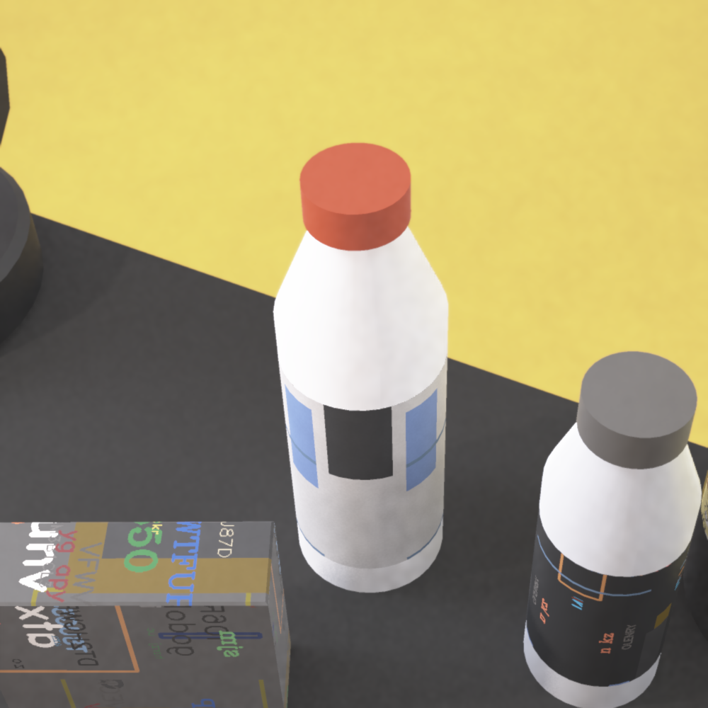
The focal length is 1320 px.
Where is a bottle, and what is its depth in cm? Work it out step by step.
Pixel: (613, 532)
Edge pixels: (537, 520), (691, 539)
Apparent size = sqrt((691 - 537)^2 + (539 - 520)^2) = 155 px
Actual size ≈ 4.3 cm
Depth = focal length * actual size / apparent size = 1320 * 4.3 / 155 = 36.6 cm
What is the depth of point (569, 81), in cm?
190.1
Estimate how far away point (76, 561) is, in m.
0.386
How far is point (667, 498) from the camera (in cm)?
35.5
